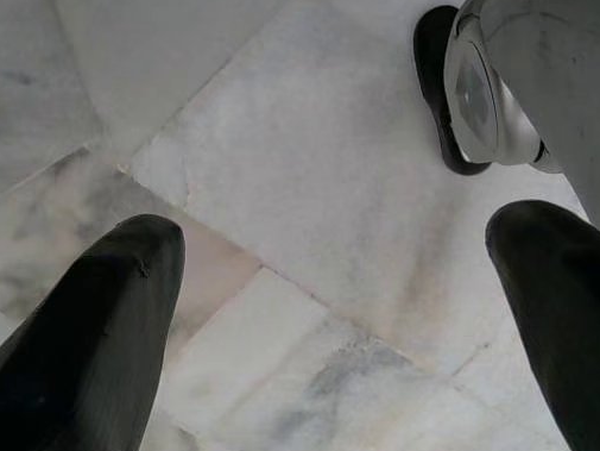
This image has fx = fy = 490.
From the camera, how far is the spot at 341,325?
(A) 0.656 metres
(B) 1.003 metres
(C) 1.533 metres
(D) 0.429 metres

(A) 0.656 metres

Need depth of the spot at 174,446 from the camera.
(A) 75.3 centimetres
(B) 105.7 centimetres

(A) 75.3 centimetres

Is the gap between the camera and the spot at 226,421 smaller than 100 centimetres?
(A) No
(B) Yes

(B) Yes

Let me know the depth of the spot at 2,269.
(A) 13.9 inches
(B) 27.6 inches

(B) 27.6 inches

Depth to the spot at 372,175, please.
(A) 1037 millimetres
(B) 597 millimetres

(B) 597 millimetres

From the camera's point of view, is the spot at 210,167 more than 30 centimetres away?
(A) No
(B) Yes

(B) Yes

